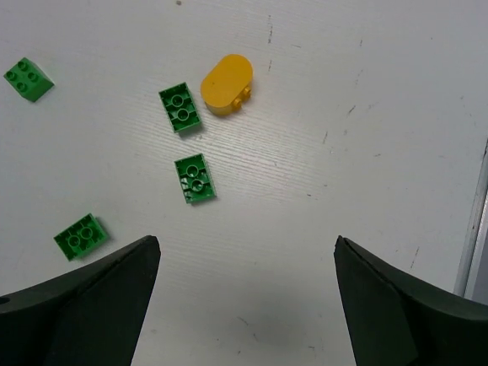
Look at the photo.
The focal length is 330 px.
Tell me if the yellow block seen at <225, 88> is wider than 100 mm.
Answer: No.
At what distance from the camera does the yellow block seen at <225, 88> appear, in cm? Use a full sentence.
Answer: Seen from the camera, the yellow block seen at <225, 88> lies at a depth of 35 cm.
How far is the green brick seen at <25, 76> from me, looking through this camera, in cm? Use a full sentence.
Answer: The distance between the lens and the green brick seen at <25, 76> is 36 cm.
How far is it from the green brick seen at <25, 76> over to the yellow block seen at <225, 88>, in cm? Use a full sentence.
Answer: The Euclidean distance from the green brick seen at <25, 76> to the yellow block seen at <225, 88> measures 22 cm.
